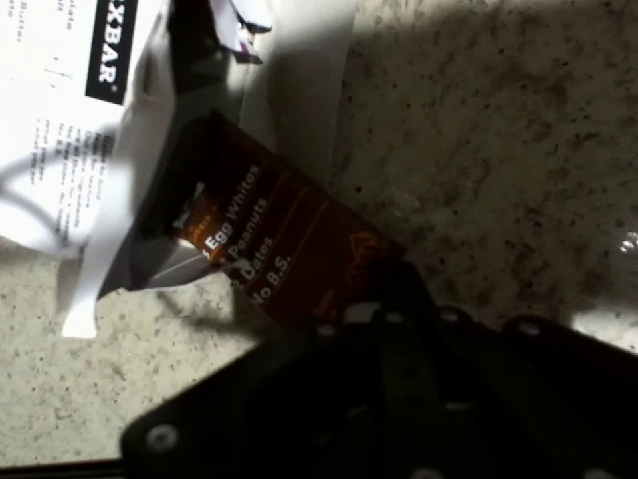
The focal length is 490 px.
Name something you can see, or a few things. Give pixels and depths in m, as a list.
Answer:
- white RXBAR box (26, 114): 0.185 m
- brown bar packet (298, 232): 0.174 m
- speckled countertop (538, 173): 0.181 m

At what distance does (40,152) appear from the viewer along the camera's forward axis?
0.614 feet

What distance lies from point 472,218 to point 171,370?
0.171 meters

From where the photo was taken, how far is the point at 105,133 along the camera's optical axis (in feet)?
0.574

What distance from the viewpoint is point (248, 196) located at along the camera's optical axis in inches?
7.19

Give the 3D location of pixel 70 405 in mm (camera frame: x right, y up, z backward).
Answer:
(-150, -100, -290)

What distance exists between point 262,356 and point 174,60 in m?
0.108

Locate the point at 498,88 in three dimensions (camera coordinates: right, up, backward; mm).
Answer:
(66, 55, -181)

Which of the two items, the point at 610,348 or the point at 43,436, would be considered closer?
the point at 610,348

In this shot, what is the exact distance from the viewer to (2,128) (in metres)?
0.191

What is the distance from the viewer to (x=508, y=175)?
0.184m

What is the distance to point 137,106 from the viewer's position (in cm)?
16.6

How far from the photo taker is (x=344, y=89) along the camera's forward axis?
201 mm

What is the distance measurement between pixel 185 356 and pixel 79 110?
134 millimetres

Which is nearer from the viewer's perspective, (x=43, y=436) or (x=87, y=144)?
(x=87, y=144)

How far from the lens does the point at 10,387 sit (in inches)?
12.17

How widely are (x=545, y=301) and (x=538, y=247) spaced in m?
0.021

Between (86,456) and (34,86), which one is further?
(86,456)
